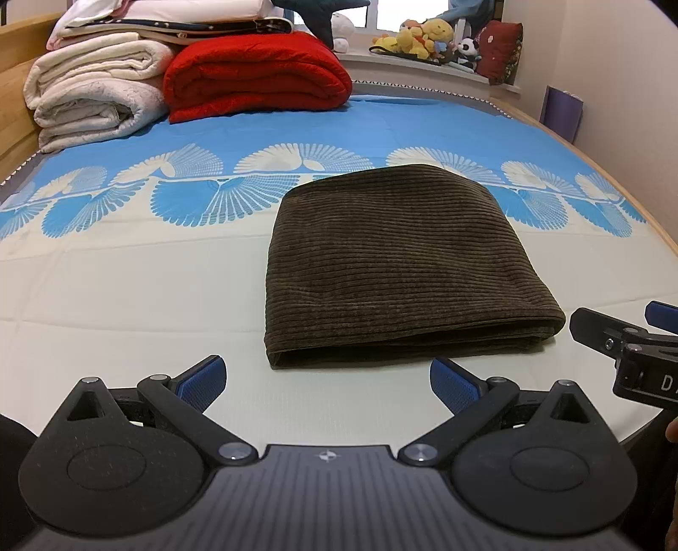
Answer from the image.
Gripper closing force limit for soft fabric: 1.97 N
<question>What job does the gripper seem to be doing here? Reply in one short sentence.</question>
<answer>It seems to be folding a piece of clothing on a bed.</answer>
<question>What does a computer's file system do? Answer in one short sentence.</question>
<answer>It organises how files are stored and found on a drive.</answer>
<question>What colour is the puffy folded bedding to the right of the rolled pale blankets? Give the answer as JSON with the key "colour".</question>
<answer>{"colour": "red"}</answer>
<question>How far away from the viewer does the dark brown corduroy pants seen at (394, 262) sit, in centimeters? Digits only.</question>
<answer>30.9</answer>
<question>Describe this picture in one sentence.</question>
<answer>A folded brown ribbed cloth item lies on a bed with a blue and white patterned cover, with stacked bedding and soft toys behind it and black gripper parts in front.</answer>
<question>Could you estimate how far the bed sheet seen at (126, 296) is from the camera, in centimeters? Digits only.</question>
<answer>32.8</answer>
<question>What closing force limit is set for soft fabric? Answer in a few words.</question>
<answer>1.97 N</answer>
